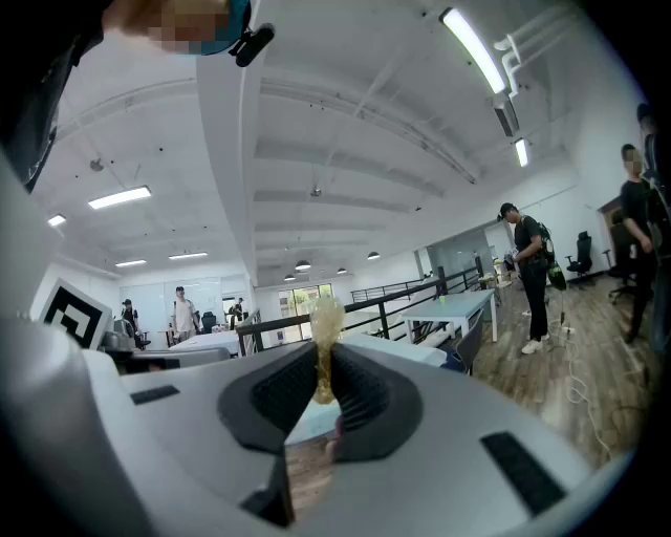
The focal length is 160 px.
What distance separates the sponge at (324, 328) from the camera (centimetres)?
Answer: 9.8 centimetres
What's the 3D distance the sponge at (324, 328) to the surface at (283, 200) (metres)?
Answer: 4.001 metres
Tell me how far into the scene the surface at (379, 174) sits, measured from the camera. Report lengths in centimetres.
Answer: 316.0 centimetres
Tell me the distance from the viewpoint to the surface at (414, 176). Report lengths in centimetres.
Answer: 352.6 centimetres
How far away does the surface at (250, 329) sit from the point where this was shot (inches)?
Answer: 48.0 inches
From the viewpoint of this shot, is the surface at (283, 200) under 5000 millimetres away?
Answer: Yes
